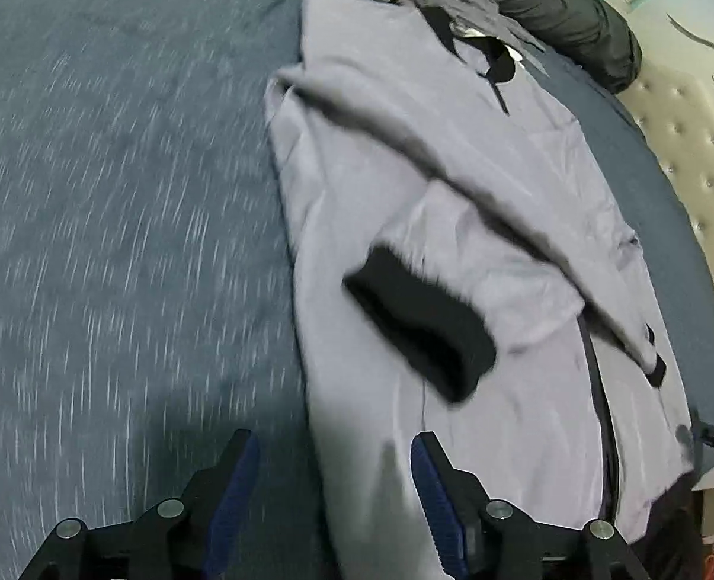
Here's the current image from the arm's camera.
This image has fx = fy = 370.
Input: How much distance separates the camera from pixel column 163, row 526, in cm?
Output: 5.7 centimetres
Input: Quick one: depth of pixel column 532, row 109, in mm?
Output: 423 millimetres
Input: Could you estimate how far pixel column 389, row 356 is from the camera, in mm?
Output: 174 millimetres
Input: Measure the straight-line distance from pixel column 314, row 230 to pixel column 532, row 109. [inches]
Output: 16.6 inches
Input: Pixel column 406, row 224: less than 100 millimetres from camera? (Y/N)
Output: N
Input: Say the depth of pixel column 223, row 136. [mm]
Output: 213 millimetres
